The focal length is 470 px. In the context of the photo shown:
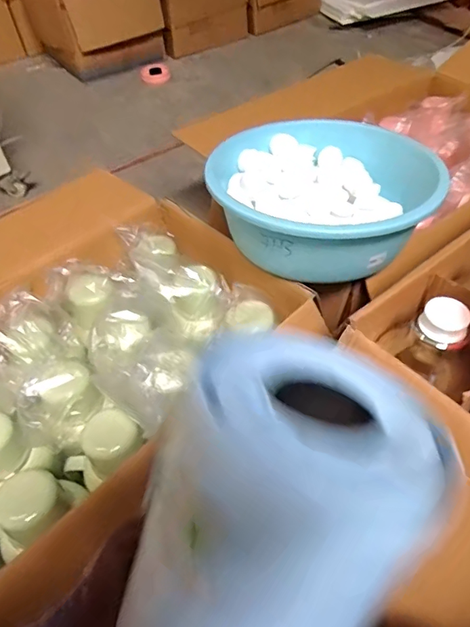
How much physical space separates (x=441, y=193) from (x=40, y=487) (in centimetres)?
66.4

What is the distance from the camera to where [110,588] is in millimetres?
329

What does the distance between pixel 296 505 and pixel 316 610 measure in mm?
52

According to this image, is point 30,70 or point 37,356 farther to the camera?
point 30,70

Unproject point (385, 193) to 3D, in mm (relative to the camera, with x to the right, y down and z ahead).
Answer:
(267, -213, 833)

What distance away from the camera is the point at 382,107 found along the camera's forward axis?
113.9 cm

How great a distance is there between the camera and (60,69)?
6.880 ft

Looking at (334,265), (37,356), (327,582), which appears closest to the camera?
(327,582)

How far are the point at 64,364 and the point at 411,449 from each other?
60.2 cm

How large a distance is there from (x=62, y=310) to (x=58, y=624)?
1.884ft

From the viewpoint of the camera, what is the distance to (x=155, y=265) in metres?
0.836

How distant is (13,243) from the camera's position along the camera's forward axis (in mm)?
950

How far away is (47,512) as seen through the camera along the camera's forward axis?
58.4 centimetres

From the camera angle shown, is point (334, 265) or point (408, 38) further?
point (408, 38)

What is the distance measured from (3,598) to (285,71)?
231.0cm

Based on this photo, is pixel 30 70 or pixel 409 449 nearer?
pixel 409 449

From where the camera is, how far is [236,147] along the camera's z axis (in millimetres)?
820

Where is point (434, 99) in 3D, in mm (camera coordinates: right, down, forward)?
(513, -551, 1209)

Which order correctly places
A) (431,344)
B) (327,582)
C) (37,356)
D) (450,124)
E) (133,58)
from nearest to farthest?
(327,582) < (431,344) < (37,356) < (450,124) < (133,58)

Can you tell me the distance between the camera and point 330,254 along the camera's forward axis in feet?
2.178

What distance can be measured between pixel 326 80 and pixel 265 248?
744 mm

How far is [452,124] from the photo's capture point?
1122 millimetres

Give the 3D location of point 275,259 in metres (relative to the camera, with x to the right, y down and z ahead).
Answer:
(0.061, -0.080, 0.697)
